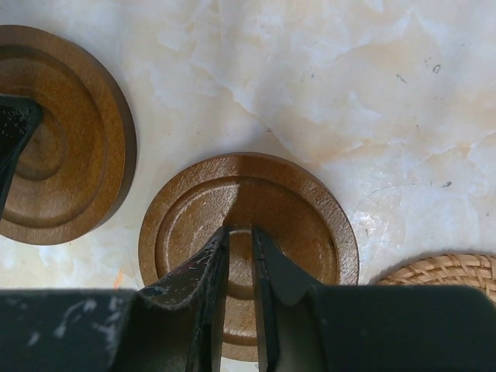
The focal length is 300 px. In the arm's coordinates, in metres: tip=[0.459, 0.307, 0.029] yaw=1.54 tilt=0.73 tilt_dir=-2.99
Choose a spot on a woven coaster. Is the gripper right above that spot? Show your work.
Woven coaster: pixel (474, 270)
Going straight down, the gripper lands at: (240, 229)
Error right in the image ≈ 0.110 m
Error up in the image ≈ -0.015 m
Image right, in the arm's axes = (cos(yaw), sin(yaw)) = (cos(1.54), sin(1.54)) = (0.031, 1.000)
Image up, in the arm's axes = (-sin(yaw), cos(yaw)) = (-1.000, 0.031)
Move = error right × image right + error up × image up = 0.110 × (0.031, 1.000) + (-0.015) × (-1.000, 0.031) = (0.018, 0.110) m
Goal = tip + move = (0.459, 0.307) + (0.018, 0.110) = (0.477, 0.417) m
Length of the move = √(0.018² + 0.110²) = 0.111 m
Lined up (within 0.02 m)? 0.111 ≥ 0.02, so no
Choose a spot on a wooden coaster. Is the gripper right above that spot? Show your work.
Wooden coaster: pixel (74, 170)
Going straight down, the gripper lands at: (240, 229)
Error right in the image ≈ -0.085 m
Error up in the image ≈ 0.027 m
Image right, in the arm's axes = (cos(yaw), sin(yaw)) = (cos(1.54), sin(1.54)) = (0.031, 1.000)
Image up, in the arm's axes = (-sin(yaw), cos(yaw)) = (-1.000, 0.031)
Move = error right × image right + error up × image up = -0.085 × (0.031, 1.000) + 0.027 × (-1.000, 0.031) = (-0.030, -0.084) m
Goal = tip + move = (0.459, 0.307) + (-0.030, -0.084) = (0.429, 0.223) m
Length of the move = √((-0.030)² + (-0.084)²) = 0.089 m
Lined up (within 0.02 m)? 0.089 ≥ 0.02, so no
